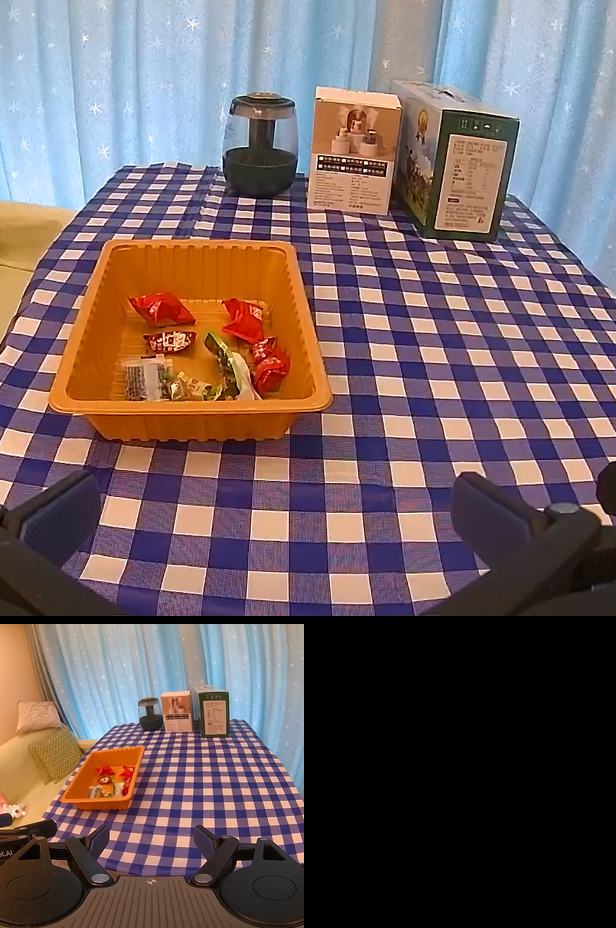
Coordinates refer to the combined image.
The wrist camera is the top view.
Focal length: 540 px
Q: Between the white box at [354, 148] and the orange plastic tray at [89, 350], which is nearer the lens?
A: Looks like the orange plastic tray.
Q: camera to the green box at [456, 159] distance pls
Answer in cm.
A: The depth is 74.8 centimeters.
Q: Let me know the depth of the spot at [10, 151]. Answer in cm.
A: About 130.0 centimeters from the camera.
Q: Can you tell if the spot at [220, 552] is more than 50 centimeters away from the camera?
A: no
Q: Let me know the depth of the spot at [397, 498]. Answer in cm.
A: Somewhere near 40.6 centimeters.
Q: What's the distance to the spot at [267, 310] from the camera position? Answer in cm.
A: About 61.0 centimeters.
